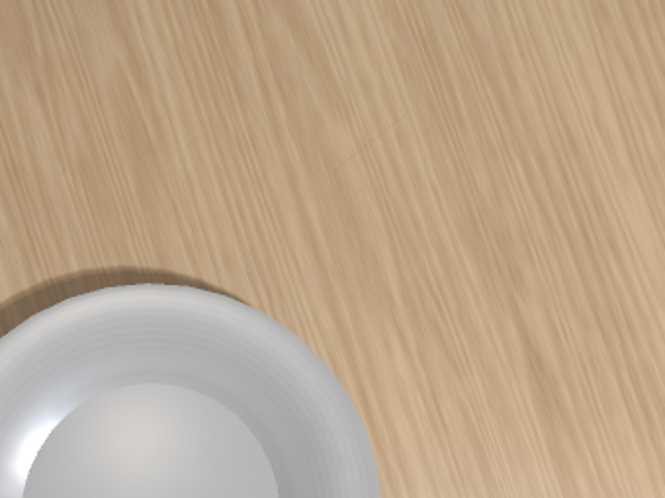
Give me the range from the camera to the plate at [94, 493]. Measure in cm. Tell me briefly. The plate at [94, 493] has a depth from the camera of 35 centimetres.
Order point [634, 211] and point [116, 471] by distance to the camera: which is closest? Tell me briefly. For point [634, 211] versus point [116, 471], closer to the camera is point [116, 471].
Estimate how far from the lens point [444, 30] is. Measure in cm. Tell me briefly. Point [444, 30] appears at a camera distance of 43 centimetres.
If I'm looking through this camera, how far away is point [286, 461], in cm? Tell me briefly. Point [286, 461] sits 37 centimetres from the camera.
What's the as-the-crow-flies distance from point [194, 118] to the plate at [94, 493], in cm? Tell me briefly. The Euclidean distance from point [194, 118] to the plate at [94, 493] measures 17 centimetres.
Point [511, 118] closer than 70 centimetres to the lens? Yep.
